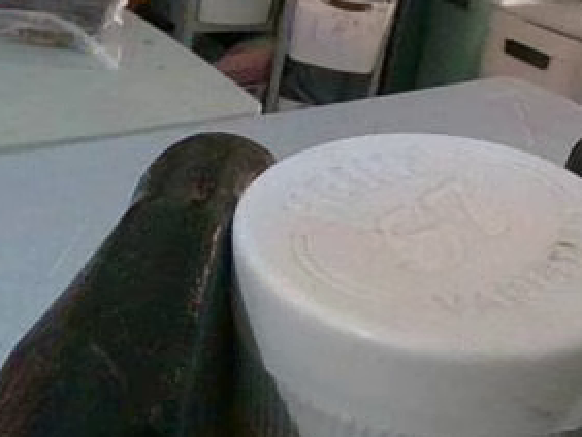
- nearest pick (pixel (230, 378), pixel (56, 25)): Pixel (230, 378)
- straight-line distance the white-lidded jar seen at (444, 322) to pixel (314, 390): 0.01 meters
- camera depth of pixel (339, 289): 0.07 meters
